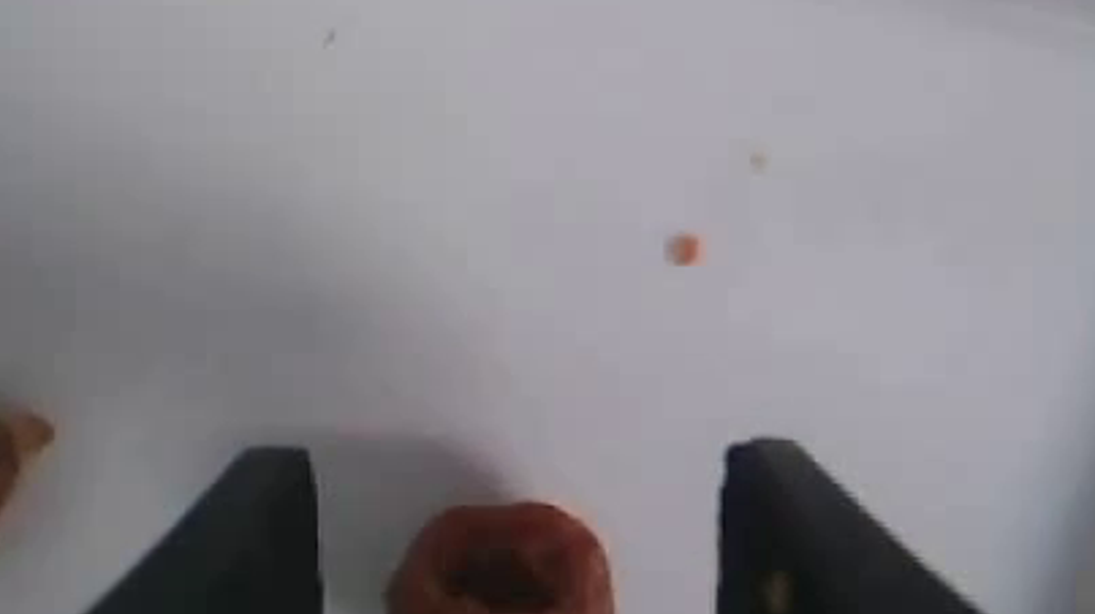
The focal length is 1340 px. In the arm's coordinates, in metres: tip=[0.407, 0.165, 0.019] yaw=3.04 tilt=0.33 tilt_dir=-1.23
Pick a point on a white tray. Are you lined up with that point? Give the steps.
White tray: pixel (289, 58)
Spot straight below the gripper: (559, 443)
Gap right in the image ≈ -0.034 m
Gap up in the image ≈ 0.044 m
Image right, in the arm's axes = (cos(yaw), sin(yaw)) = (cos(3.04), sin(3.04)) = (-0.995, 0.101)
Image up, in the arm's axes = (-sin(yaw), cos(yaw)) = (-0.101, -0.995)
Move = gap right × image right + gap up × image up = -0.034 × (-0.995, 0.101) + 0.044 × (-0.101, -0.995) = (0.029, -0.047) m
New position = tip + move = (0.407, 0.165) + (0.029, -0.047) = (0.436, 0.118) m
Distance to move = √(0.029² + (-0.047)²) = 0.055 m
Lined up (within 0.02 m)? 0.055 ≥ 0.02, so no
